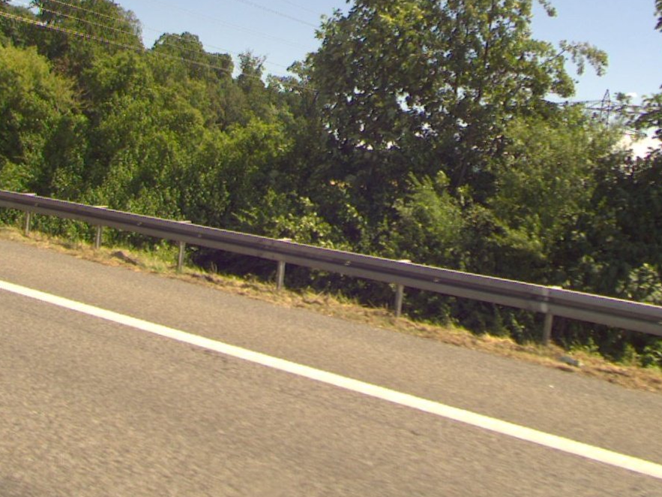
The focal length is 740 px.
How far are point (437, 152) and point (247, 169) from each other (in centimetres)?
472

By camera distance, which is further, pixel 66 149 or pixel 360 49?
pixel 66 149

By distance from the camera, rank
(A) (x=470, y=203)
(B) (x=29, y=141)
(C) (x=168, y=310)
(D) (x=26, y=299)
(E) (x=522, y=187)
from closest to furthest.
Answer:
(D) (x=26, y=299) → (C) (x=168, y=310) → (E) (x=522, y=187) → (A) (x=470, y=203) → (B) (x=29, y=141)

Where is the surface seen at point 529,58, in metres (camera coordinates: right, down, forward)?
(3.49, -3.19, 12.80)

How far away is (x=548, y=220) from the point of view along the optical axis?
11376mm

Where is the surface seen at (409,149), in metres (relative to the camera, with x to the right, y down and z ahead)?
(1.40, -1.70, 13.04)

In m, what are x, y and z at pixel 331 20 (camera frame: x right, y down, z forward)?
(0.00, -4.17, 13.83)

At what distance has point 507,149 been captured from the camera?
11.6 m

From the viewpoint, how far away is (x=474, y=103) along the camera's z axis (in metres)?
13.9

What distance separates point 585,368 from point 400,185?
5.83 metres

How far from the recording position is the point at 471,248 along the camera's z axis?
11.8 metres

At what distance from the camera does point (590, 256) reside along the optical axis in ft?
35.8

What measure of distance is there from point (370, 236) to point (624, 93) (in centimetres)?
443

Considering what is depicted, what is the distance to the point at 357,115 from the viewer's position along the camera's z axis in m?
13.5

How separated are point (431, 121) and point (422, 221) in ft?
6.40

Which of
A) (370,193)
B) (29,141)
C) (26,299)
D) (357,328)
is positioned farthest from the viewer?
(29,141)

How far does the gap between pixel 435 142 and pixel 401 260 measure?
2.35 meters

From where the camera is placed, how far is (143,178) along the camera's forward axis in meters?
16.7

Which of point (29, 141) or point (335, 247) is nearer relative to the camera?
point (335, 247)

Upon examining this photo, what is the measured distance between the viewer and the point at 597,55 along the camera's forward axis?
13.0 metres

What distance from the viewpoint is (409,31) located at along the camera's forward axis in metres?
13.4

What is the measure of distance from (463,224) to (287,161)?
183 inches

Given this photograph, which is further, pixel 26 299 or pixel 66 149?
pixel 66 149
